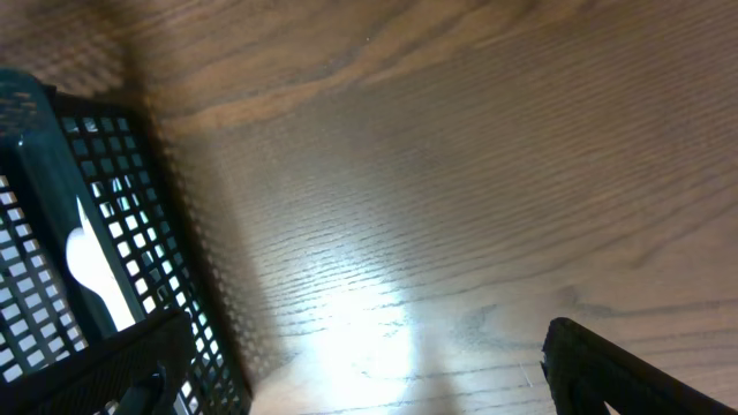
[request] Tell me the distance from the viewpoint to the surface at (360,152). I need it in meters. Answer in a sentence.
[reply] The range from the camera to the surface at (360,152) is 0.261 meters.
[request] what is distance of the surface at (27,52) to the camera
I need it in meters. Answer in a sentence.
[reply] The surface at (27,52) sits 0.261 meters from the camera.
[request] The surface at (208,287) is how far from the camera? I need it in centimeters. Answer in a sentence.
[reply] Relative to the camera, the surface at (208,287) sits at a depth of 29.5 centimeters.
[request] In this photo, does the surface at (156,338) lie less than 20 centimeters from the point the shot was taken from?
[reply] yes
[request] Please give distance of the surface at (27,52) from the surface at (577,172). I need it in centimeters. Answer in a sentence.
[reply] A straight line from the surface at (27,52) to the surface at (577,172) would be 39.1 centimeters long.
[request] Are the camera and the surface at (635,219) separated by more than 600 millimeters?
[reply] no
